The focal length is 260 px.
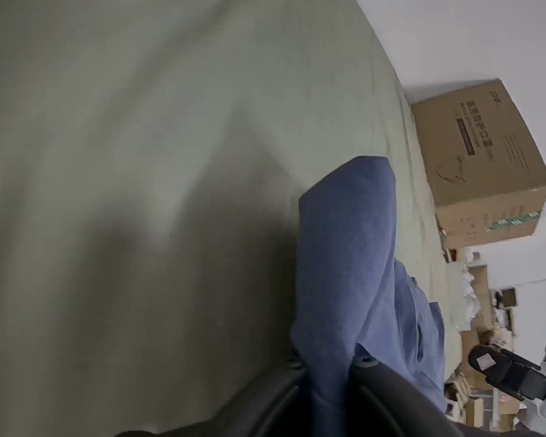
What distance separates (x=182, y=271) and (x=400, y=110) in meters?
0.785

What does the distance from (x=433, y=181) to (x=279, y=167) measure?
96.8 centimetres

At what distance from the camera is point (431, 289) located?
50.2 centimetres

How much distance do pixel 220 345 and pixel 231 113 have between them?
12.0cm

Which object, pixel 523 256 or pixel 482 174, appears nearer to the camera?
pixel 482 174

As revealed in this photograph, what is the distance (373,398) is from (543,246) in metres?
3.564

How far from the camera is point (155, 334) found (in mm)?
91

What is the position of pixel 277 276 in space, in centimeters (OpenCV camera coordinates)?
(0.2, 3.3, 14.9)

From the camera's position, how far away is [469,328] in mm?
783

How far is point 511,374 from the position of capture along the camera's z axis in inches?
7.27

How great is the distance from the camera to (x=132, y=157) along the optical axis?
0.318ft

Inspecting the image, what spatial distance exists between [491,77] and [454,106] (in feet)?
0.866

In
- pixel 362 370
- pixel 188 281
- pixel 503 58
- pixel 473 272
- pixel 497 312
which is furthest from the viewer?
pixel 497 312

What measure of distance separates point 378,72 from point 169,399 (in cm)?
70.8

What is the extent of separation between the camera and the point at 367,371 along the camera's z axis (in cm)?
7.3

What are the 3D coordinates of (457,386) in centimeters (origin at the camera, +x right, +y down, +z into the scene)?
(103.1, 99.3, 106.3)

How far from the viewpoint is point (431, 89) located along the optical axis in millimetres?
1008

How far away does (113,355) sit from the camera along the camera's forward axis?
7.6 centimetres

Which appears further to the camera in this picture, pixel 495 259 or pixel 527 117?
pixel 495 259

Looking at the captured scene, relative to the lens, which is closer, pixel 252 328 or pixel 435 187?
pixel 252 328

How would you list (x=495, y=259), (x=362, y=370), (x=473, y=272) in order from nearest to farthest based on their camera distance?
(x=362, y=370) < (x=473, y=272) < (x=495, y=259)

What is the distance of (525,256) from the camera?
2.020 meters

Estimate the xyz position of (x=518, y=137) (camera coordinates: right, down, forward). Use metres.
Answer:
(0.940, -0.352, 0.700)
